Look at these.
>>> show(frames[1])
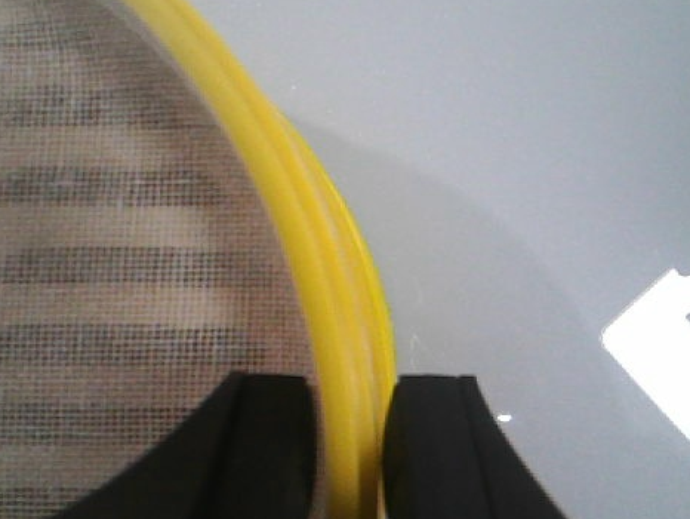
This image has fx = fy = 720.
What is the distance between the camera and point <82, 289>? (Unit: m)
0.149
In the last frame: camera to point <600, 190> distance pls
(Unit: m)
0.234
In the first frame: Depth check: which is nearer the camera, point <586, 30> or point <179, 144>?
point <179, 144>
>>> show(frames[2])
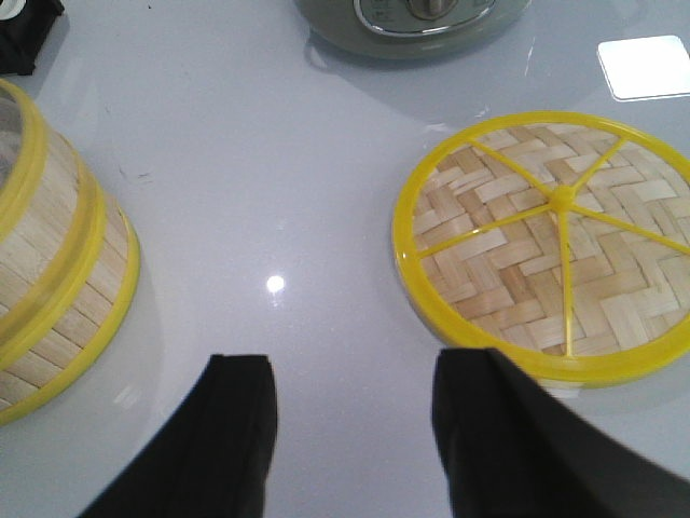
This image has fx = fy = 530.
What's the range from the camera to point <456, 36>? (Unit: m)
0.462
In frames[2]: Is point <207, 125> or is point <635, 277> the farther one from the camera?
point <207, 125>
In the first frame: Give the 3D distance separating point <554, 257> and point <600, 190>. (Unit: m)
0.026
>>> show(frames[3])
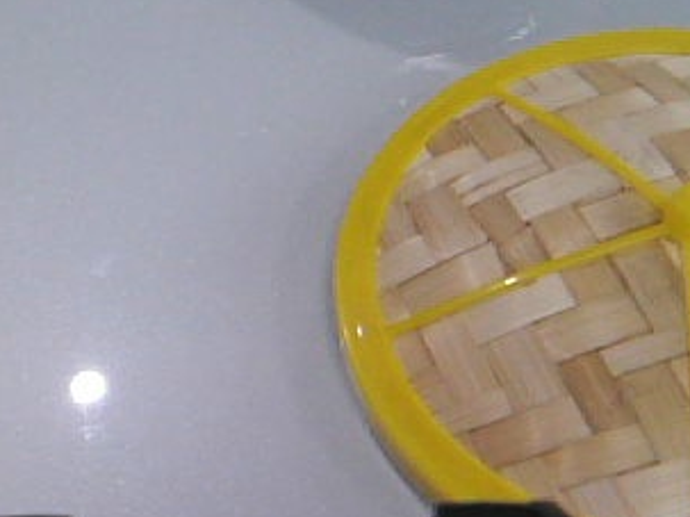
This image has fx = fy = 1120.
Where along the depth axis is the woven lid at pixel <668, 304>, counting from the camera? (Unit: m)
0.355
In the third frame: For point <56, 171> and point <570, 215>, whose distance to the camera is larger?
point <56, 171>
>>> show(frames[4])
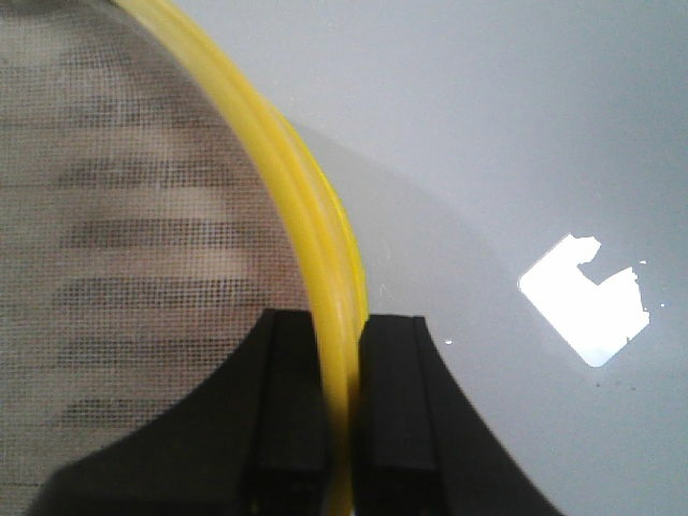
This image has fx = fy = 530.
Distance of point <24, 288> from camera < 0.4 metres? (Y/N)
Y.
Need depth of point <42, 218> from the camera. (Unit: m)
0.158
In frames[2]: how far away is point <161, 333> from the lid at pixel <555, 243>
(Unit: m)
0.279
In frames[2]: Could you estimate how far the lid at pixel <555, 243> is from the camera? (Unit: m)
0.341
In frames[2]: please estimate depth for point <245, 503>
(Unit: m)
0.078
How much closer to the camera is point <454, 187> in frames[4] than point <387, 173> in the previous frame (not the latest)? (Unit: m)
0.176
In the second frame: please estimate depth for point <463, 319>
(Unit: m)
0.338
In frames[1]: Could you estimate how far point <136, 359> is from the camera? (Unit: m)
0.146
